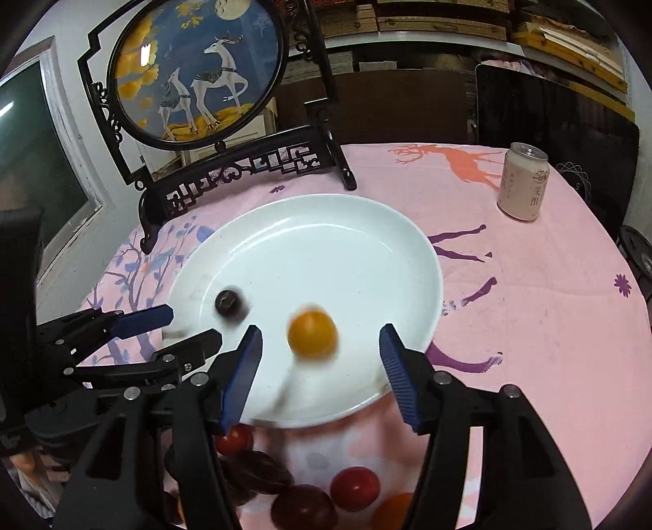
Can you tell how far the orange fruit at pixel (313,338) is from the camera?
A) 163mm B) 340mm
A
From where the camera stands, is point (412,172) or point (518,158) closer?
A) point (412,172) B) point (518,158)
B
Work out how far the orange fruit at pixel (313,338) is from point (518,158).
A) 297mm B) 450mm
A
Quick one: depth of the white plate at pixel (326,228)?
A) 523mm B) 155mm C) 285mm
C
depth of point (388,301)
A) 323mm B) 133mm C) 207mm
C
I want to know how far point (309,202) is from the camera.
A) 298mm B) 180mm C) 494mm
A
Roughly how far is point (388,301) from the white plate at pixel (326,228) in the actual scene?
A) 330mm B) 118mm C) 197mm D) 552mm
B
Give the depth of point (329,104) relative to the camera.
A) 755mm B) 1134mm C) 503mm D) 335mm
D
